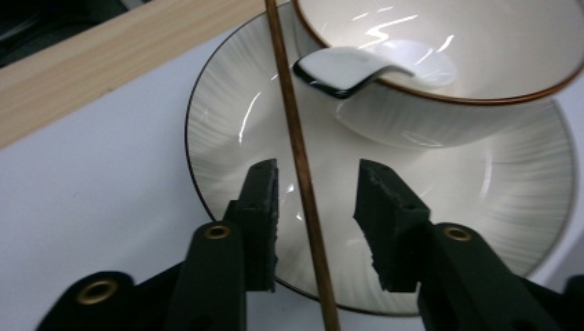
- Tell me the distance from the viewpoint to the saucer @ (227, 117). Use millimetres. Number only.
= 161
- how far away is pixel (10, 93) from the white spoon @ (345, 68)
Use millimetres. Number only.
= 249
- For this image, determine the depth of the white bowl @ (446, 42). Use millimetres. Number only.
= 158
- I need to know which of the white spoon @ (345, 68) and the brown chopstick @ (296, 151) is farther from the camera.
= brown chopstick
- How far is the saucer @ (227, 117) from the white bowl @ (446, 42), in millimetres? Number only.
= 124
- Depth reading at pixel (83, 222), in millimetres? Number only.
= 152
